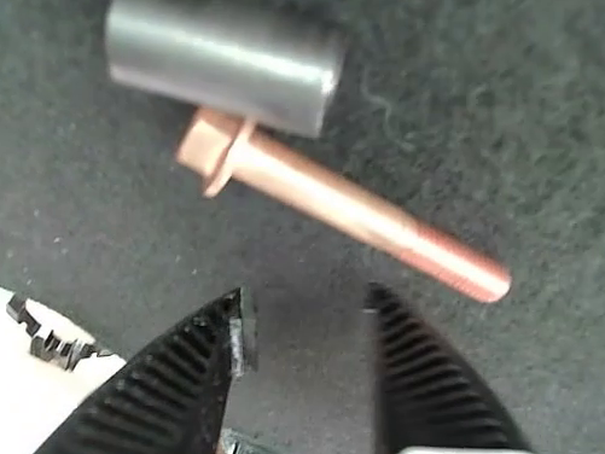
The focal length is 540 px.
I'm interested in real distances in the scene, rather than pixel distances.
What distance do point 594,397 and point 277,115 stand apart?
11.7 centimetres

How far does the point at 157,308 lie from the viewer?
0.667ft

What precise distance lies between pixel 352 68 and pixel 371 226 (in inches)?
1.29

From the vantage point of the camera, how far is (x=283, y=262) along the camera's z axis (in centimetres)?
15.6

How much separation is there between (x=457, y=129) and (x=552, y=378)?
8.2 cm

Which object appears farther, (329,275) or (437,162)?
(329,275)

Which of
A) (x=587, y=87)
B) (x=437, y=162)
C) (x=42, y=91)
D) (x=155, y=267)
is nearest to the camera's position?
(x=587, y=87)

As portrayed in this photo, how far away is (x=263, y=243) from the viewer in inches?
6.03

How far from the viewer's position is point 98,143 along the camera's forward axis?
0.149 meters

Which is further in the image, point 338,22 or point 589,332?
point 589,332

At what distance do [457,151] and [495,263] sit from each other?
1.23 inches

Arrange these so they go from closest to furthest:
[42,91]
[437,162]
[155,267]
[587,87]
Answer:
[587,87]
[437,162]
[42,91]
[155,267]

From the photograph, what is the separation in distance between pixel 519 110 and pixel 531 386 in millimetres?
90

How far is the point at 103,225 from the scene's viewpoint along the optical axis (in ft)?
0.581

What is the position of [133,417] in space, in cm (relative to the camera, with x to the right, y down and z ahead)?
(-2.8, 3.2, 9.1)

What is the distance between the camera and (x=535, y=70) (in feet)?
0.305

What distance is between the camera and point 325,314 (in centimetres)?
16.6

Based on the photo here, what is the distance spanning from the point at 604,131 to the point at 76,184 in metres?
0.141

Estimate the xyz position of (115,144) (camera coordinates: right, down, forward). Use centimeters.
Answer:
(-5.0, -2.2, 14.7)

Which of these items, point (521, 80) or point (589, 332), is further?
point (589, 332)

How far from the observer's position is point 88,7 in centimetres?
11.9

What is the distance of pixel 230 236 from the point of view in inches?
6.14

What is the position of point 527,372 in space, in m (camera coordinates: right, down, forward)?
(0.062, 0.040, 0.150)
